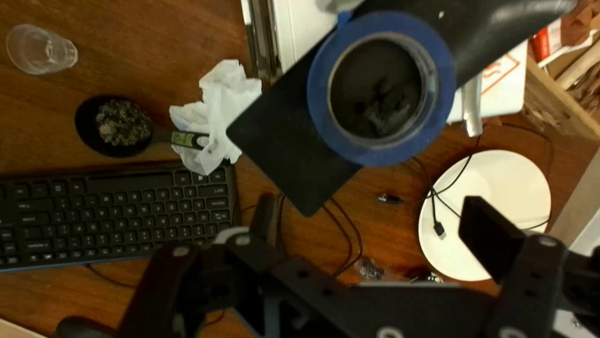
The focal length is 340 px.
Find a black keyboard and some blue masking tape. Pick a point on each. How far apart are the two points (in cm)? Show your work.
Black keyboard: pixel (101, 216), depth ≈ 48.2 cm
Blue masking tape: pixel (376, 22), depth ≈ 23.2 cm
Gap in the image plane ≈ 37.1 cm
Depth gap = 48.2 - 23.2 = 25.0 cm
Distance = √(gap in the image plane² + depth gap²) = √(37.1² + 25.0²) = 44.7 cm
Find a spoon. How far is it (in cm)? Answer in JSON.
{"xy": [192, 140], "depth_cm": 45.2}
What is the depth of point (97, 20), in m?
0.435
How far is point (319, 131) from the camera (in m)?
0.256
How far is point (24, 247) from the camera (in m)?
0.482
